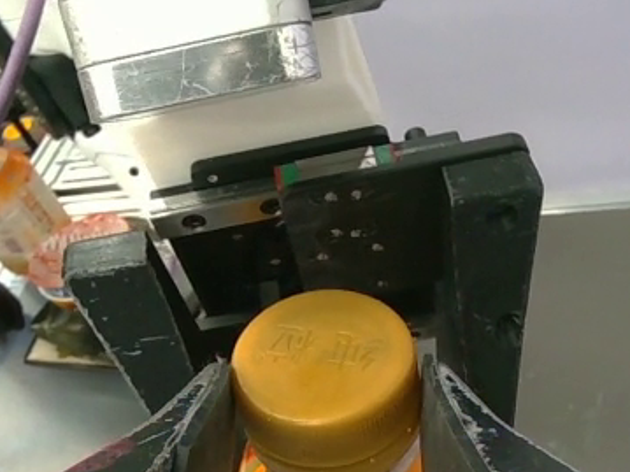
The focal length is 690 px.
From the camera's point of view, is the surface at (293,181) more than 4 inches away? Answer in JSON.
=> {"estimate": true}
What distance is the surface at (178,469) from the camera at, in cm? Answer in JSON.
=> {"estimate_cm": 9.1}
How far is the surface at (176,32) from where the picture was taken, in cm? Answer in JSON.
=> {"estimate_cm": 11.6}
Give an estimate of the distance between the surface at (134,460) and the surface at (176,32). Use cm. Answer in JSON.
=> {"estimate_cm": 6.8}
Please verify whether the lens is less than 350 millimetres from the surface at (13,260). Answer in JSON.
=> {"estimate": false}
